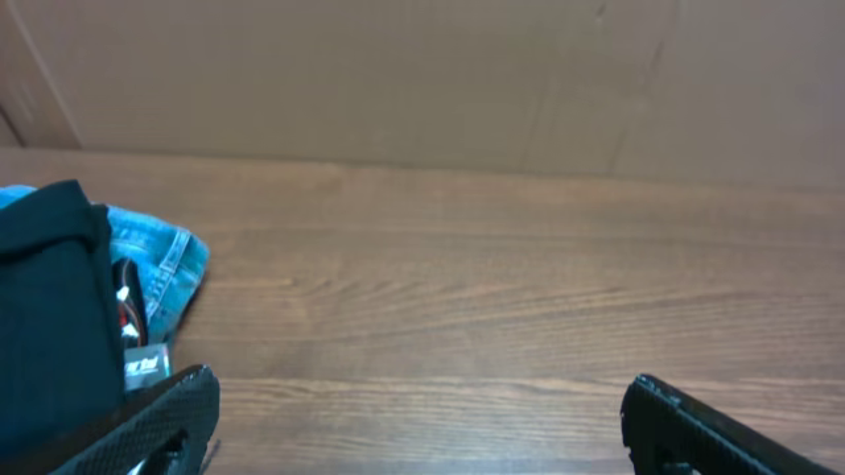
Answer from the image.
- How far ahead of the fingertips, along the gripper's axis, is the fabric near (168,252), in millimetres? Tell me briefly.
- 265 mm or so.
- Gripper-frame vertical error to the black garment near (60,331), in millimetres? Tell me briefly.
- It's 87 mm down.
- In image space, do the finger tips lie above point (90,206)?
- No.
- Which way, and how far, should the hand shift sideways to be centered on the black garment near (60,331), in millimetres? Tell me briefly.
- 214 mm to the left.
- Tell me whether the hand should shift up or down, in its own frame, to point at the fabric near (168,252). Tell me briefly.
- Move down.
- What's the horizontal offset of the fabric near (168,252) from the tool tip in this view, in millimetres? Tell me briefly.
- I'd say 228 mm to the left.
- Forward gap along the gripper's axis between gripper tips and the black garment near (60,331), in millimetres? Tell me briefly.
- The black garment near (60,331): 129 mm.
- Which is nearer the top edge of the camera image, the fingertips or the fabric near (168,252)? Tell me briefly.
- The fabric near (168,252) is nearer the top of the camera image than the fingertips.
